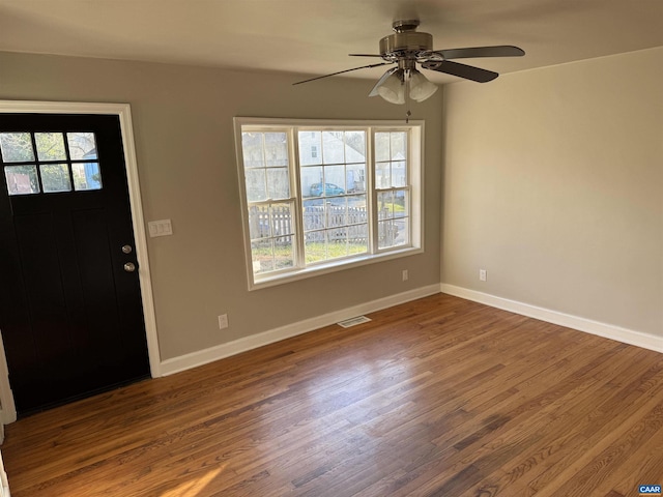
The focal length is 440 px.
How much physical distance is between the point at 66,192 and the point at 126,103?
28.7 inches

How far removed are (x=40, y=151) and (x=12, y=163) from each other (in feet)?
0.56

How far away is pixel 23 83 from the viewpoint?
271 cm

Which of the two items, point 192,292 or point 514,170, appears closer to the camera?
point 192,292

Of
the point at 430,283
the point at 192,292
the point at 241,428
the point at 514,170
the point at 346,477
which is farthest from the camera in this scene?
the point at 430,283

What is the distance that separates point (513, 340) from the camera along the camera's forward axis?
12.5ft

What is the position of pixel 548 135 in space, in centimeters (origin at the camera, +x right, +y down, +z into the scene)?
(193, -101, 394)

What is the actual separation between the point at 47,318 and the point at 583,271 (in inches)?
166

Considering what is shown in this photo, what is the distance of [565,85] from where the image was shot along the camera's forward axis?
3.74 meters

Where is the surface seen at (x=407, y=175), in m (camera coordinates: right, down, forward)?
(0.83, -0.80, 4.84)

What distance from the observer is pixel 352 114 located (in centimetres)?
418

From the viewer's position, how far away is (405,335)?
4.02m

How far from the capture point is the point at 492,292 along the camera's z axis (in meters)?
4.66

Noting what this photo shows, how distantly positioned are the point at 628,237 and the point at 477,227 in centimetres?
142

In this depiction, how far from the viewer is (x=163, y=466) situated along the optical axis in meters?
2.43

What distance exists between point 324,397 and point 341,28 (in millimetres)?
2326

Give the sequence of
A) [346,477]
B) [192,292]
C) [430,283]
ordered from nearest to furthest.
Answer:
1. [346,477]
2. [192,292]
3. [430,283]

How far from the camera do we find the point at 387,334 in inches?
160

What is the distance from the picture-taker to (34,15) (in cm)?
204

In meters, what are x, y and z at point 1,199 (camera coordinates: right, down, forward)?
(-2.05, -0.31, 2.75)

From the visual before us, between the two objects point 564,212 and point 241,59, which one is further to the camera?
point 564,212

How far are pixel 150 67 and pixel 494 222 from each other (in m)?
3.40

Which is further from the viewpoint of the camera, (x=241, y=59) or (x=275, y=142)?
(x=275, y=142)
